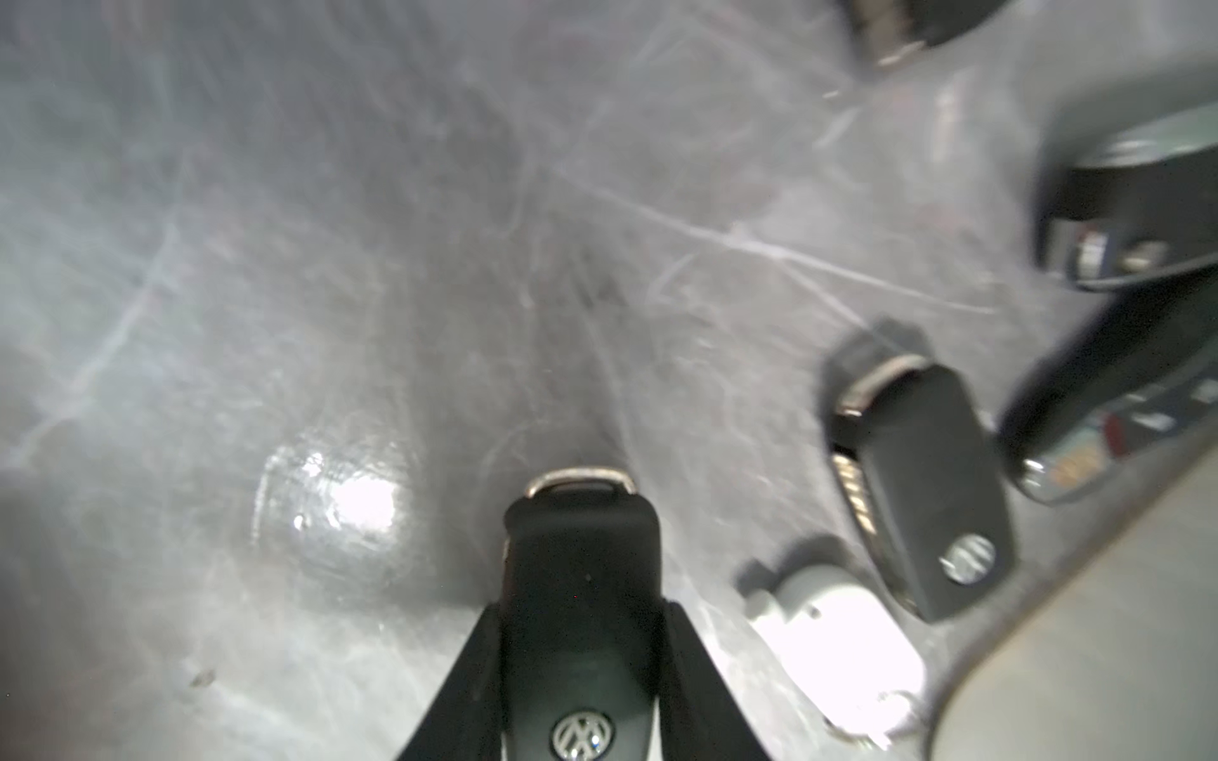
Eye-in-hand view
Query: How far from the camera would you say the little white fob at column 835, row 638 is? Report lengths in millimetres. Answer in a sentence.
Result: The camera is separated from the little white fob at column 835, row 638 by 108 mm.
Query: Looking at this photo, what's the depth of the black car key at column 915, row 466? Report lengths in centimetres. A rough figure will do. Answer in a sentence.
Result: The z-distance from the camera to the black car key at column 915, row 466 is 10 cm.
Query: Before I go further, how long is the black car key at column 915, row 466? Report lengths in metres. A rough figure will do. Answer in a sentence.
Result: Measured along its longest side, the black car key at column 915, row 466 is about 0.06 m.
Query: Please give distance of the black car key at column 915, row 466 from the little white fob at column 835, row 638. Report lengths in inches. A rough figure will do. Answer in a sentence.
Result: The Euclidean distance from the black car key at column 915, row 466 to the little white fob at column 835, row 638 measures 2 in.
